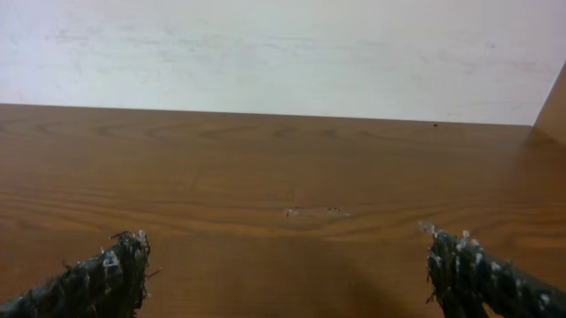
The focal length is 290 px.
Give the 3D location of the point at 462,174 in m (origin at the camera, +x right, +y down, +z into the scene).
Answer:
(0.283, 0.026, 0.444)

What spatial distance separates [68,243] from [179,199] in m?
0.12

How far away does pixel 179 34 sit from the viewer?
21.16 inches

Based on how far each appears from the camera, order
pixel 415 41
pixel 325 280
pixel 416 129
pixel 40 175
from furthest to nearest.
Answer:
pixel 416 129
pixel 415 41
pixel 40 175
pixel 325 280

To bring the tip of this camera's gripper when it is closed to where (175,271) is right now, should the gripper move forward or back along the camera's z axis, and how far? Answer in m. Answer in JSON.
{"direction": "forward", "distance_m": 0.184}

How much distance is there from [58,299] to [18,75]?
0.75 meters

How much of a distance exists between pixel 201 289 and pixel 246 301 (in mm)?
44

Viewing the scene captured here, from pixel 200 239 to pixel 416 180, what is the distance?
315mm

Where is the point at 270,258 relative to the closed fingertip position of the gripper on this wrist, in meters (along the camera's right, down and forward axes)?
(-0.010, 0.069, 0.201)

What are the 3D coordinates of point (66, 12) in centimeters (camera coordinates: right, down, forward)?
(-39.5, -26.8, 52.5)

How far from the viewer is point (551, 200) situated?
396mm

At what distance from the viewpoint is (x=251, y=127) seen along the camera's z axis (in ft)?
1.83

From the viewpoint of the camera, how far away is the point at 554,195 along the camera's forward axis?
40.6cm

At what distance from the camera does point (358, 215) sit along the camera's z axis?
35.6 centimetres

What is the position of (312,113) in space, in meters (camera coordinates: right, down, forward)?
(0.068, -0.093, 0.608)

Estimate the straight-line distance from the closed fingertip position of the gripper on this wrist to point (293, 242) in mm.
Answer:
229

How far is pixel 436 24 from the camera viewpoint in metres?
0.52

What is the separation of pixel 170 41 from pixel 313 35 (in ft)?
0.89

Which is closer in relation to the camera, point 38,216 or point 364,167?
point 38,216

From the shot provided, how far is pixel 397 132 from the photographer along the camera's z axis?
1.847 feet

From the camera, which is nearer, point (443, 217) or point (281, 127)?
point (443, 217)

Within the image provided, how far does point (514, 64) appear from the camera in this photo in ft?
1.80

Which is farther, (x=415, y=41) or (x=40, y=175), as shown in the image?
(x=415, y=41)

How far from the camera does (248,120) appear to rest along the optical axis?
1.923 feet

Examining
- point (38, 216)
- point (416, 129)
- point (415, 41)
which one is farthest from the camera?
point (416, 129)

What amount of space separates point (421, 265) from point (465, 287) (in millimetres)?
250

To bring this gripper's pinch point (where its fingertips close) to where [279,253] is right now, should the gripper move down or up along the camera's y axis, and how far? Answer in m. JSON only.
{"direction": "down", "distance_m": 0.066}
